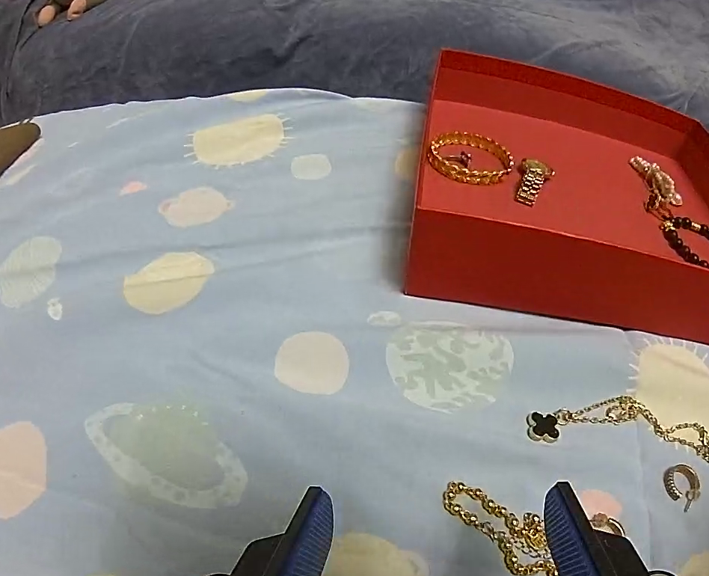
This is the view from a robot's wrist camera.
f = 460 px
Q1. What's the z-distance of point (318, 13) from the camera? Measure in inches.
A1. around 27.1 inches

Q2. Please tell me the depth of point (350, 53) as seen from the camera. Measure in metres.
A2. around 0.705 metres

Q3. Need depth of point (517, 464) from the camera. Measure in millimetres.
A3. around 155 millimetres

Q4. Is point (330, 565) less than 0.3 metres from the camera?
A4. yes

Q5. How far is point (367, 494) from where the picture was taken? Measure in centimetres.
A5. around 14.7 centimetres

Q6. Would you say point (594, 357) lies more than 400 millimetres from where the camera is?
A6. no

